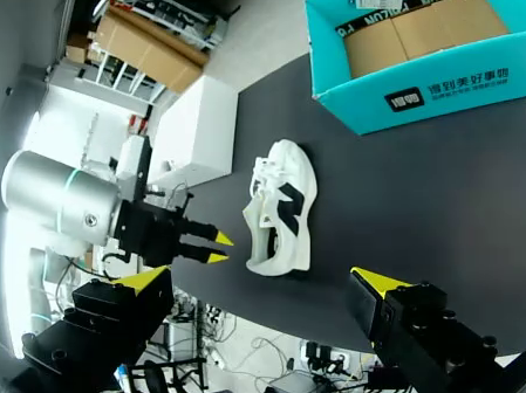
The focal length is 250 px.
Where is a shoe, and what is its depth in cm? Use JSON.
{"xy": [285, 184], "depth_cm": 48.5}
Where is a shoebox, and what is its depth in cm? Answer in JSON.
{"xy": [451, 40], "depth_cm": 31.3}
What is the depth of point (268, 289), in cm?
53.5
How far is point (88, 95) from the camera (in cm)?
393.7
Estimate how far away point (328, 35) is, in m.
0.451
